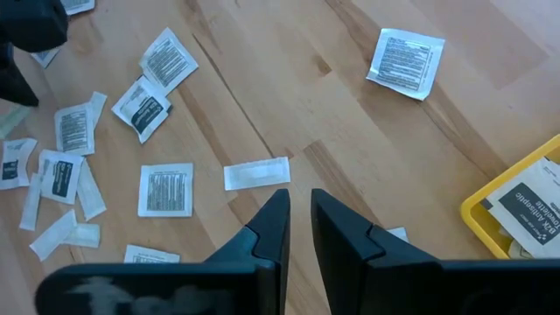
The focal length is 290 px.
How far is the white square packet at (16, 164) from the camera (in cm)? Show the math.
True span ≈ 5.6 cm
Edges: (13, 187), (20, 139)
Apparent span = √((20 − 13)² + (187 − 139)²) = 49 px
Depth = focal length × true span ÷ apparent span = 290 × 5.6 ÷ 49 = 33.1 cm
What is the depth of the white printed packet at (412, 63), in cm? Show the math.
True span ≈ 5.2 cm
Edges: (374, 51), (436, 71)
Apparent span = √((436 − 374)² + (71 − 51)²) = 65 px
Depth = focal length × true span ÷ apparent span = 290 × 5.2 ÷ 65 = 23.2 cm
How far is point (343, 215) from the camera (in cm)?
8.2
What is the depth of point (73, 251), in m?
0.288
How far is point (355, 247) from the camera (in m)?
0.065
